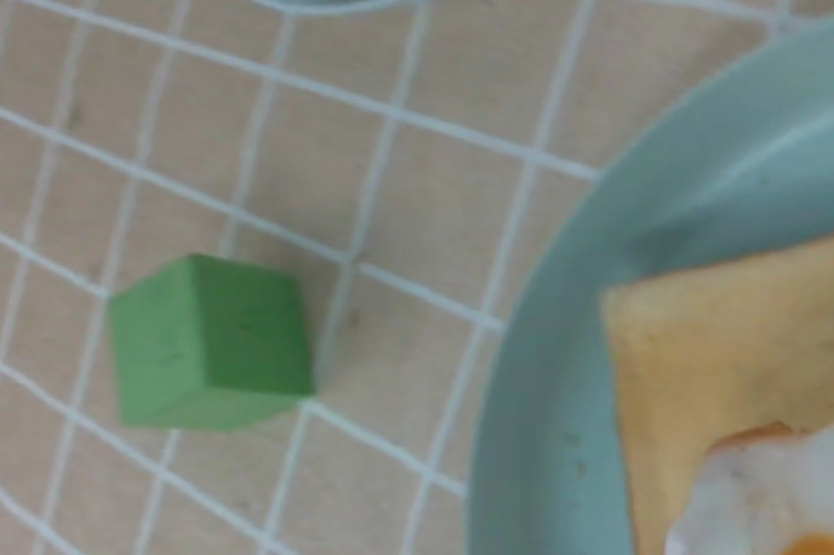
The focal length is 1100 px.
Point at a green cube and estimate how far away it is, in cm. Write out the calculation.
Location: (209, 325)
Opposite edges: (113, 355), (305, 329)
Apparent span = √((305 − 113)² + (355 − 329)²) = 194 px
True span ≈ 4.9 cm
Depth = focal length × true span / apparent span = 1100 × 4.9 / 194 = 27.8 cm
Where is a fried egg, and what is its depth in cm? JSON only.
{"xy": [828, 541], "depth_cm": 14.1}
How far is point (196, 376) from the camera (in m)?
0.266
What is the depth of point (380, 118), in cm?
28.4
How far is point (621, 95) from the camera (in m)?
0.243
